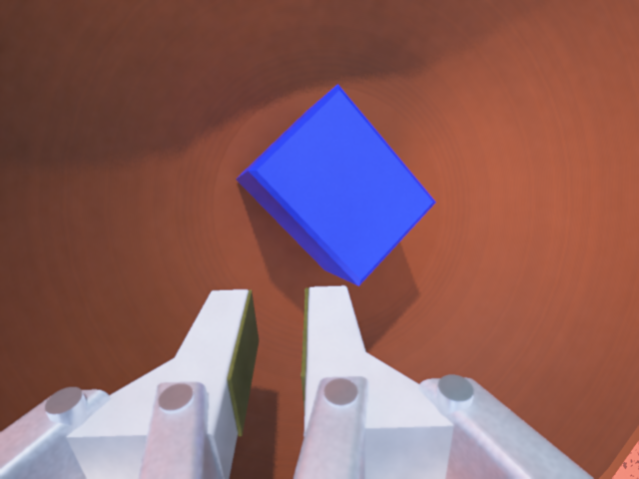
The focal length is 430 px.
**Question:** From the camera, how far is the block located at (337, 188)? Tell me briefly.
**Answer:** 10 centimeters or so.

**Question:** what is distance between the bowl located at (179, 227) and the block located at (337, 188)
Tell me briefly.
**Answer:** I'd say 5 centimeters.

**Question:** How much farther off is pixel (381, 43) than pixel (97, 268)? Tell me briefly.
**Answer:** by 3 centimeters

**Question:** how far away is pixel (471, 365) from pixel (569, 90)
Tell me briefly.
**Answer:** Just about 9 centimeters.

